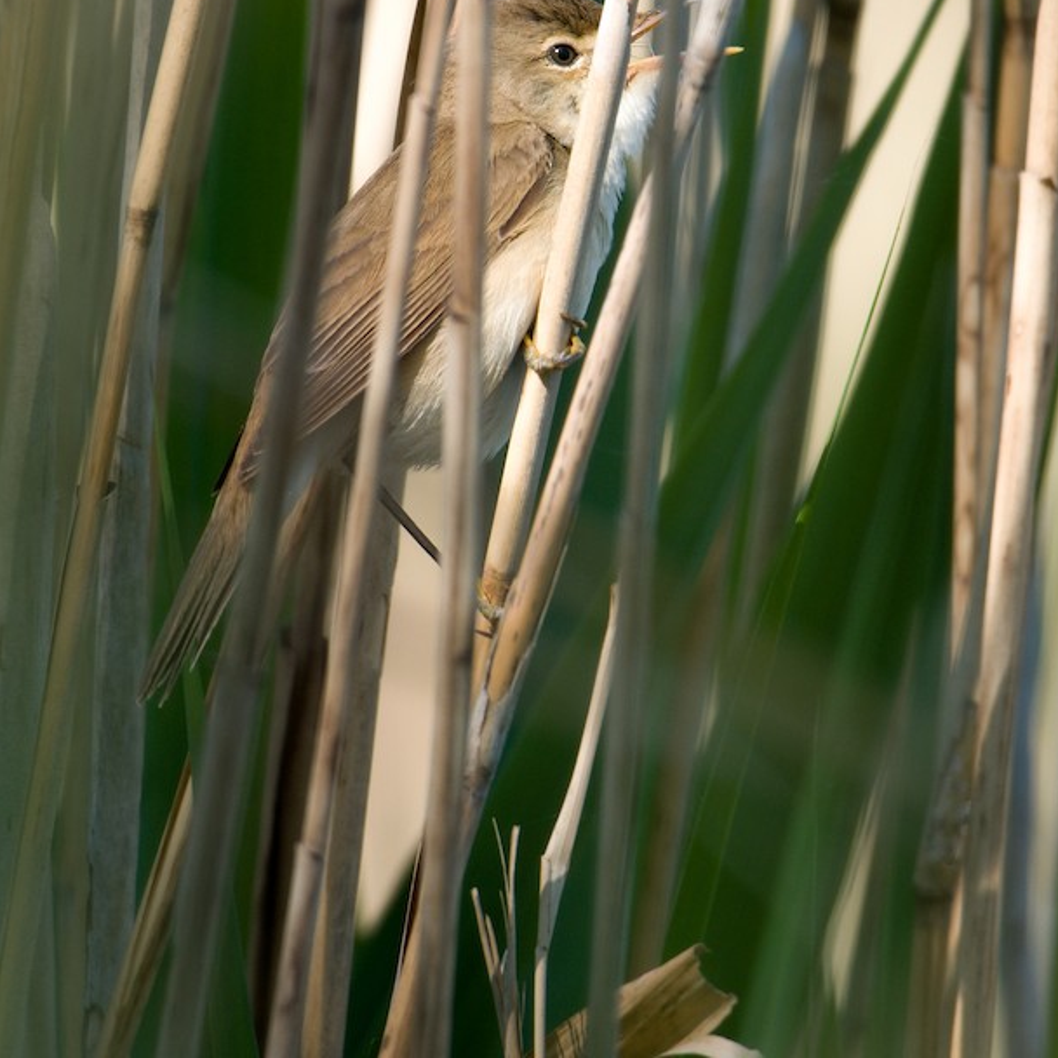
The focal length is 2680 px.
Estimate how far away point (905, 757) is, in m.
0.323
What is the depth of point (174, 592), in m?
0.330
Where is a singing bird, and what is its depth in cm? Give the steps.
Location: (355, 282)
Endpoints: (141, 695), (655, 13)
Span in the image = sqrt((655 - 141)**2 + (695 - 13)**2) = 854 px
Real span ~ 12.5 cm
Depth = focal length * real span / span in the image = 2680 * 12.5 / 854 = 39.2 cm
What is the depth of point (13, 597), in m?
0.291
